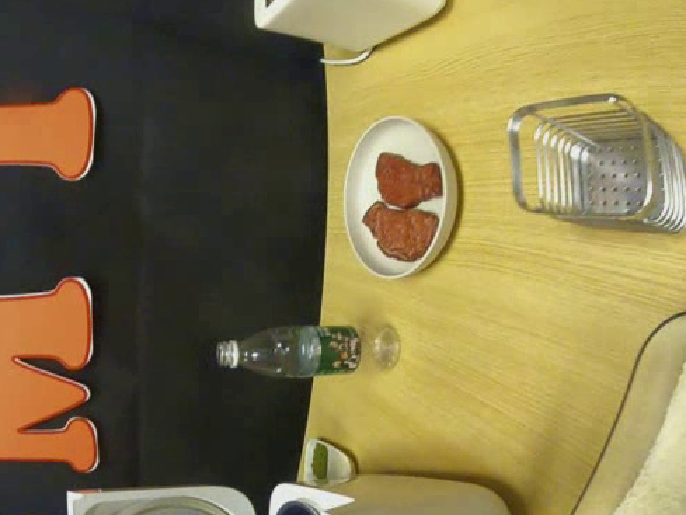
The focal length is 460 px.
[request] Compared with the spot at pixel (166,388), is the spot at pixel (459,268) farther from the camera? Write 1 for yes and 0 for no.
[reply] 0
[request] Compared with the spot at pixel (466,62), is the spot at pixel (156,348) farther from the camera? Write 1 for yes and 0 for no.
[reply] 1
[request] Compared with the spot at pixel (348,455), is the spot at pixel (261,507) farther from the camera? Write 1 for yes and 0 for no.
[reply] 1
